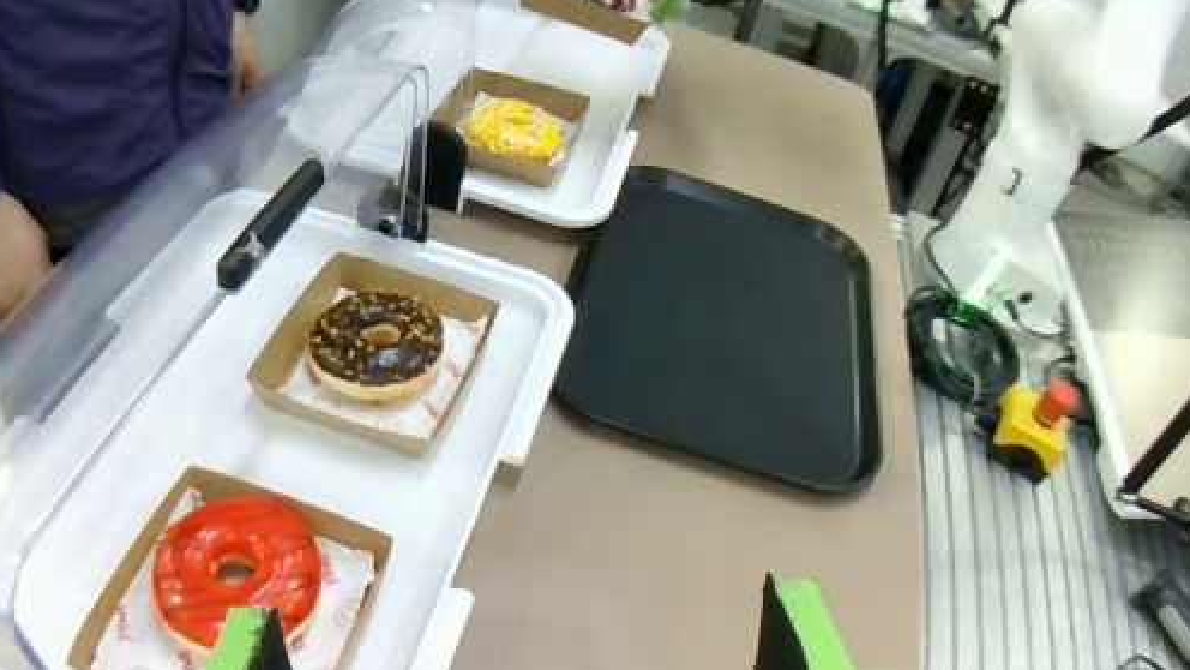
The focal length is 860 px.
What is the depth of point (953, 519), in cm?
76.1
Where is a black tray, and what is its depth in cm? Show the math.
Pixel: (728, 318)
Edge pixels: (568, 275), (873, 377)
Span in pixels = sqrt((873 - 568)**2 + (377 - 275)**2) = 322 px
Real span ~ 27.0 cm
Depth = focal length * real span / span in pixels = 860 * 27.0 / 322 = 72.1 cm
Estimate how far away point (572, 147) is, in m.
0.82
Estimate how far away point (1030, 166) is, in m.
0.93
